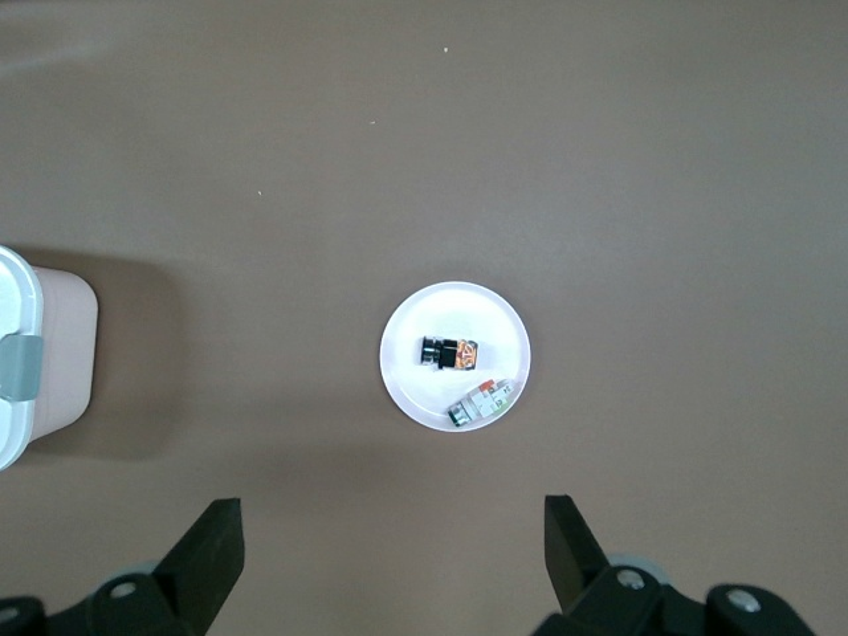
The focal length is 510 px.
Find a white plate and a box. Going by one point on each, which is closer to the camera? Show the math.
White plate: at (410, 359), depth ≈ 64.1 cm
Box: at (20, 359), depth ≈ 49.8 cm
Comparison: 49.8 < 64.1
Closer: box
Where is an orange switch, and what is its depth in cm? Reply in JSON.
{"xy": [448, 354], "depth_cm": 61.7}
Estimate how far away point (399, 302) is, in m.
0.645
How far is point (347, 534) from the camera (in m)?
0.650
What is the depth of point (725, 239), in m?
0.635
